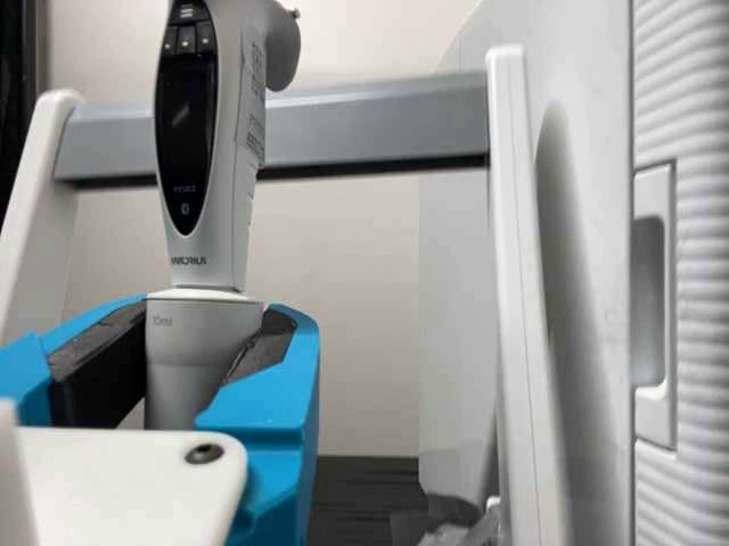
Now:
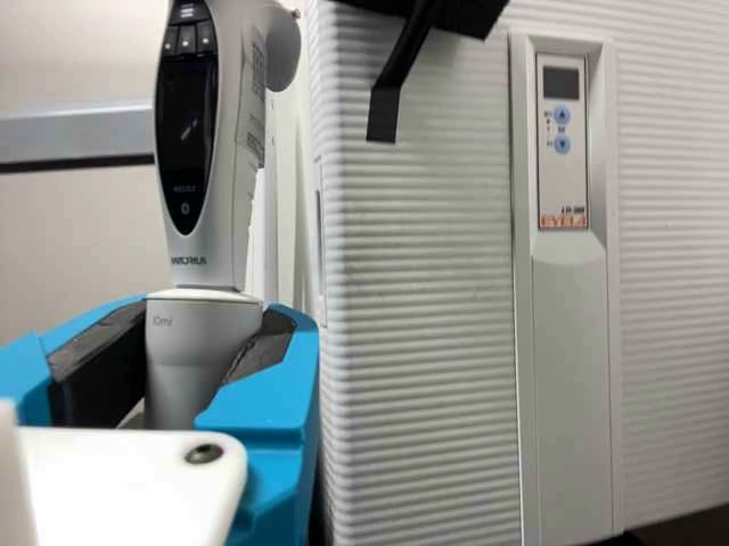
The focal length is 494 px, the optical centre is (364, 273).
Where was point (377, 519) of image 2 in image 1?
out of view
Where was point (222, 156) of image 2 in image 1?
moved
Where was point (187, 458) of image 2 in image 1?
on the gripper
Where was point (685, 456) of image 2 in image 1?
out of view
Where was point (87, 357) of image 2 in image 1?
on the gripper
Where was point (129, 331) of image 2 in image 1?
on the gripper
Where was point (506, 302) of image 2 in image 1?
out of view
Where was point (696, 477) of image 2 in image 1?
out of view
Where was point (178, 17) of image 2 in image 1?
on the gripper
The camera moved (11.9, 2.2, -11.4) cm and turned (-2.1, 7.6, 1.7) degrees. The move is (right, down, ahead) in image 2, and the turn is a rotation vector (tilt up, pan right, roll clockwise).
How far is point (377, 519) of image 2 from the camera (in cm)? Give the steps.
Same point in image 1: out of view, so can't triangulate
Depth by eye ≈ 31.9 cm
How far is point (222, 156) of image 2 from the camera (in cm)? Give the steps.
Same point in image 1: it moved, so can't triangulate
Depth by eye ≈ 11.8 cm
